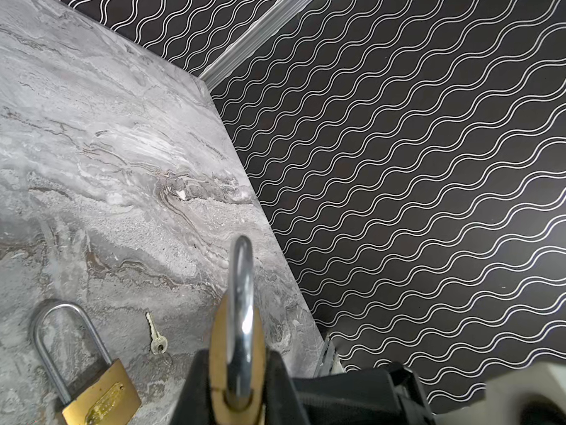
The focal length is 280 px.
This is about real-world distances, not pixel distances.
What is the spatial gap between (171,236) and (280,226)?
1.357ft

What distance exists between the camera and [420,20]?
628mm

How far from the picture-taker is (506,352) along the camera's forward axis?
0.624 metres

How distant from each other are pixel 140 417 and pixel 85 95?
0.370 metres

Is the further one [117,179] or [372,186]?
[372,186]

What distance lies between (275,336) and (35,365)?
1.269ft

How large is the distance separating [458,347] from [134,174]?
711mm

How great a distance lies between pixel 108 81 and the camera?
15.58 inches

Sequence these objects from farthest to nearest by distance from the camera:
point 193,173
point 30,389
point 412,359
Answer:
point 412,359
point 193,173
point 30,389

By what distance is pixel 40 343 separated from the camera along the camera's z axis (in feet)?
0.637

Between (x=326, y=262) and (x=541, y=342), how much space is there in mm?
406

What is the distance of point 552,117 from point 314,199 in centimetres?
44.5

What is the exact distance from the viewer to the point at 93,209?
289 mm

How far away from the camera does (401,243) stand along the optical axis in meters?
0.670

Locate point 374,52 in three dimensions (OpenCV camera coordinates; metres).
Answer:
(0.199, -0.339, 0.661)

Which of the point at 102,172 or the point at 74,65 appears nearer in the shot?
the point at 102,172

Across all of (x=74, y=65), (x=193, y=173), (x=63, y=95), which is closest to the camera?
(x=63, y=95)

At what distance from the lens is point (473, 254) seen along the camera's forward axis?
0.627 meters

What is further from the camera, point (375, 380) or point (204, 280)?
point (204, 280)

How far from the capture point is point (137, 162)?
0.380m

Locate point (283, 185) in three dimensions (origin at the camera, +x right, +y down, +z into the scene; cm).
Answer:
(-0.5, -6.9, 75.6)

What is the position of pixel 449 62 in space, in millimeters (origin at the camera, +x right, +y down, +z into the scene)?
(329, -284, 615)

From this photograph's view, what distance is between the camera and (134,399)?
0.770ft
